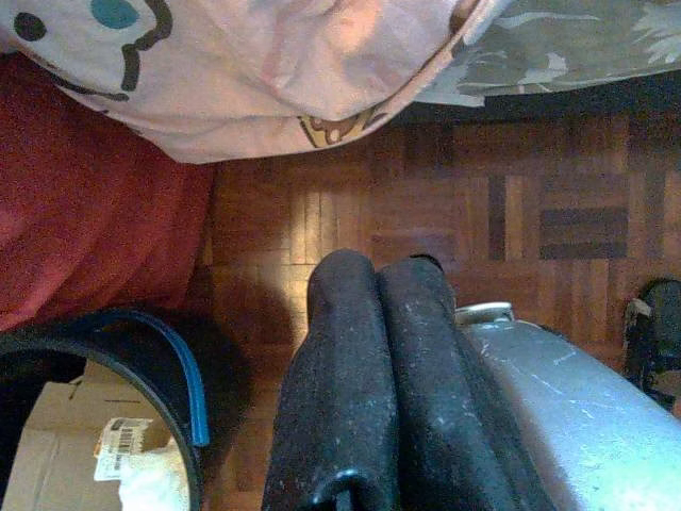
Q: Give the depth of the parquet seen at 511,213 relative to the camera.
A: About 63.8 cm.
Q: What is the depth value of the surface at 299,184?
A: About 65.5 cm.
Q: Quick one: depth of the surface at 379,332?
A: About 6.8 cm.
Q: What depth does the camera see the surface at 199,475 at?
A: About 45.9 cm.
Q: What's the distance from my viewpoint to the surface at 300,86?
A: About 30.3 cm.
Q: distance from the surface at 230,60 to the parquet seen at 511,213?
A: About 48.4 cm.
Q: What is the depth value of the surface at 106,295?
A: About 45.2 cm.
